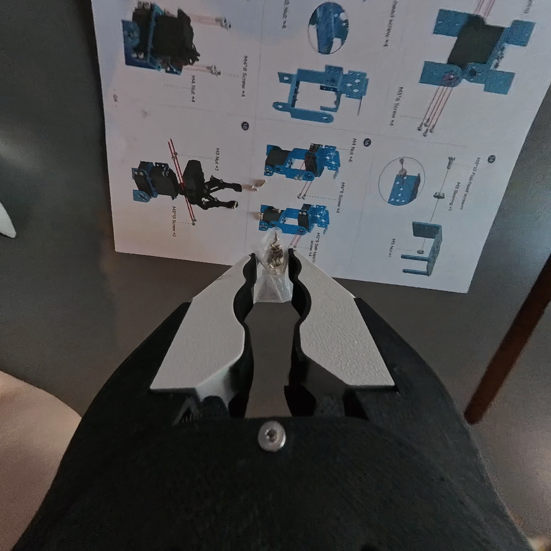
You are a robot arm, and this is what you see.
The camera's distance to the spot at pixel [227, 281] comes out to 10.6 centimeters.
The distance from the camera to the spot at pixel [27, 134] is 16.0 centimeters.
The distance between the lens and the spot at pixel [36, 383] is 22.0 centimeters.
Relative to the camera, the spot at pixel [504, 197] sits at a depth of 17.0 centimeters.
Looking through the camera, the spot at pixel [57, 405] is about 22.3 centimeters away.
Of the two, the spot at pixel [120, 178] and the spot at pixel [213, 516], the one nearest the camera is the spot at pixel [213, 516].
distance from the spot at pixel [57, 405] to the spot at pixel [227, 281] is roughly 25.3 centimeters
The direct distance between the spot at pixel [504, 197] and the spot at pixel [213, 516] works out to 24.3 centimeters.
